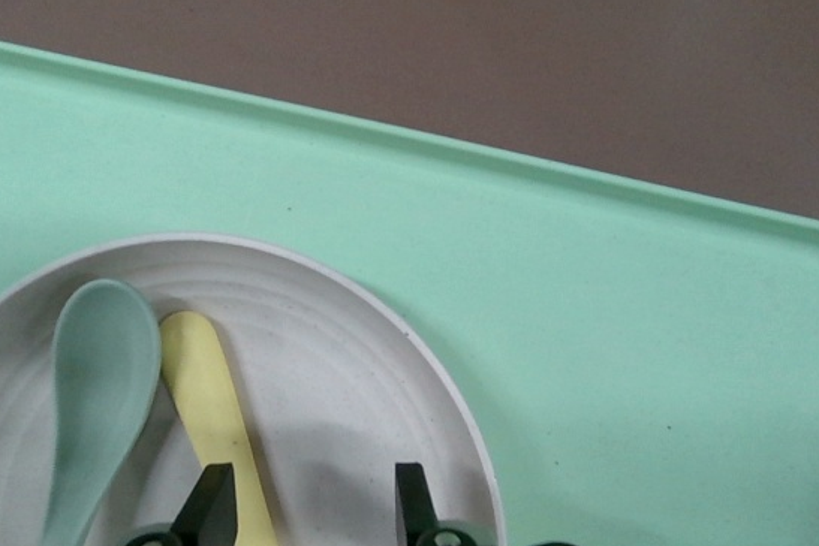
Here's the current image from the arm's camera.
**Question:** Edge to edge, how wide is the grey-green spoon?
[A] 0.7 in
[B] 1.2 in
[C] 3.0 in
[D] 1.9 in
**Answer:** B

**Question:** Tell me the distance between the camera and the plate.
[A] 4.0 in
[B] 30.4 in
[C] 7.9 in
[D] 15.5 in
**Answer:** C

**Question:** In three-dimensional space, how far apart are the fork at [222, 439] and the grey-green spoon at [93, 401]?
[A] 2.5 in
[B] 1.8 in
**Answer:** B

**Question:** Tell me how far into the scene the fork sits, measured from the camera.
[A] 12.4 in
[B] 7.6 in
[C] 20.1 in
[D] 4.7 in
**Answer:** B

